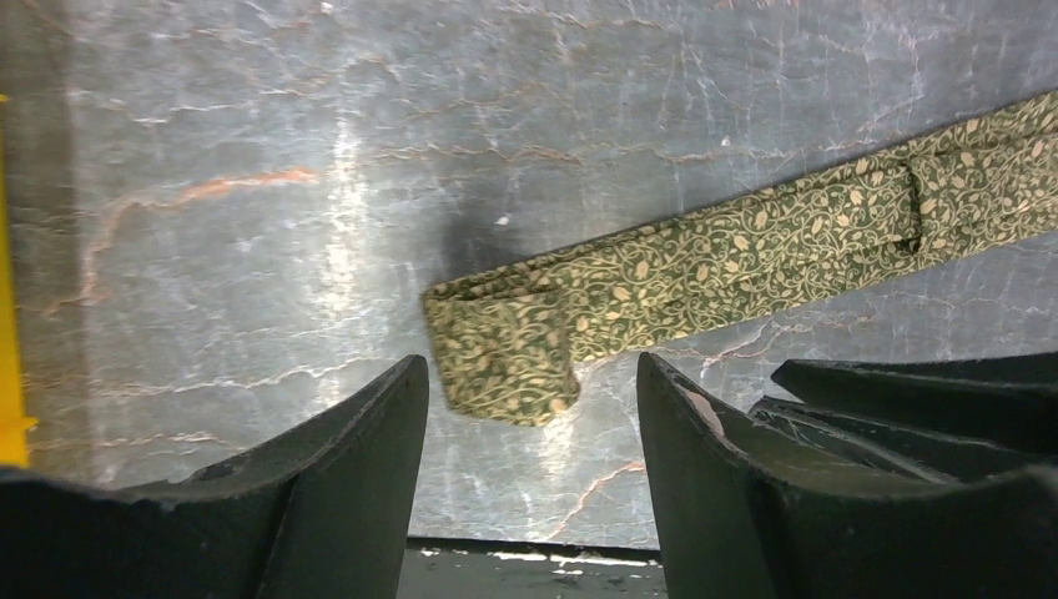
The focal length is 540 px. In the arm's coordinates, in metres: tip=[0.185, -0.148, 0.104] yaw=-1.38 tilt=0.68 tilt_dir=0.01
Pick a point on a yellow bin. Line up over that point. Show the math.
Yellow bin: pixel (13, 392)
Spot straight below the gripper: (513, 328)
Gap right in the picture ≈ -0.197 m
Gap up in the picture ≈ -0.031 m
Picture right, in the arm's axes = (cos(yaw), sin(yaw)) = (cos(-1.38), sin(-1.38)) = (0.190, -0.982)
Picture up, in the arm's axes = (-sin(yaw), cos(yaw)) = (0.982, 0.190)
Move = gap right * picture right + gap up * picture up = -0.197 * (0.190, -0.982) + (-0.031) * (0.982, 0.190) = (-0.068, 0.188) m
Goal = tip + move = (0.185, -0.148) + (-0.068, 0.188) = (0.117, 0.040) m
Distance to move = sqrt((-0.068)^2 + 0.188^2) = 0.200 m
Lined up to begin with (within 0.02 m)? 0.200 >= 0.02, so no
